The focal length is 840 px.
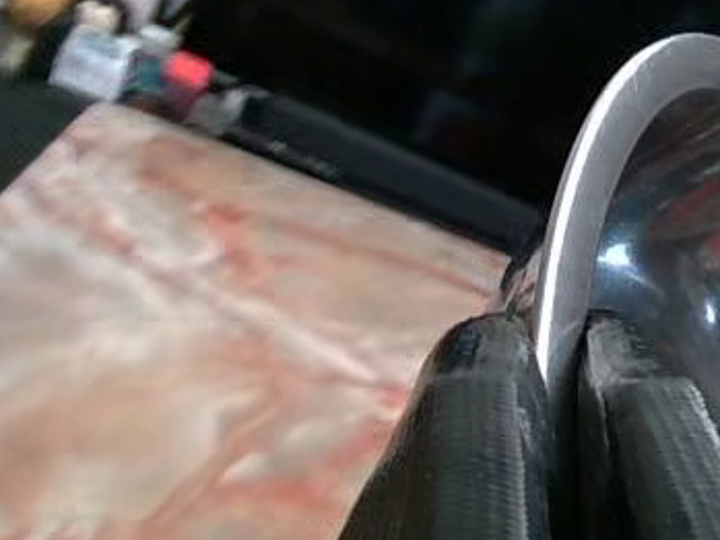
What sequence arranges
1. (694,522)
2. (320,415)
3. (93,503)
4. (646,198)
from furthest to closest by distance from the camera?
1. (320,415)
2. (93,503)
3. (646,198)
4. (694,522)

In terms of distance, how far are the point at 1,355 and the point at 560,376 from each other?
36.6cm

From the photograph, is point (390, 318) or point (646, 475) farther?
point (390, 318)

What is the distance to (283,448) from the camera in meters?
0.42

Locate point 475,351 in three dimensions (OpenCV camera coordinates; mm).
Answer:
(11, 8, 80)

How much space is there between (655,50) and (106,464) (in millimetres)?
302

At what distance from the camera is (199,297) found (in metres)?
0.53

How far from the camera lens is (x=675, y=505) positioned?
60 millimetres

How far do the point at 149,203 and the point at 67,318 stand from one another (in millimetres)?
201

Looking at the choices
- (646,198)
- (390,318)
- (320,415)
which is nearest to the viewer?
(646,198)

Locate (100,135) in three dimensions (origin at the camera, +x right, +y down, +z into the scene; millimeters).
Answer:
(-210, -110, 730)

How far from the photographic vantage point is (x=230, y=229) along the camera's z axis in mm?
655

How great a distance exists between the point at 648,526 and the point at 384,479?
21 millimetres

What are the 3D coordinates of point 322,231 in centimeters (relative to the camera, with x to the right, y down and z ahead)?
(-3.0, -3.2, 74.1)

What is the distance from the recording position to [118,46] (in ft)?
4.40

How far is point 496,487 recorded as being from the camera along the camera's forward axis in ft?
0.20

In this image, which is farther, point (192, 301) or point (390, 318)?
point (390, 318)

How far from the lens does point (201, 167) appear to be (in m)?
0.76

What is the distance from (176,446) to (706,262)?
27.7 centimetres

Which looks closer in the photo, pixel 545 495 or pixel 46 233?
pixel 545 495

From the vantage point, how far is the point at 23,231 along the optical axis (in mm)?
521

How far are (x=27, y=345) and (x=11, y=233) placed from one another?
0.388 ft

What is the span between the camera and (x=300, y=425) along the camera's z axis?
1.474ft
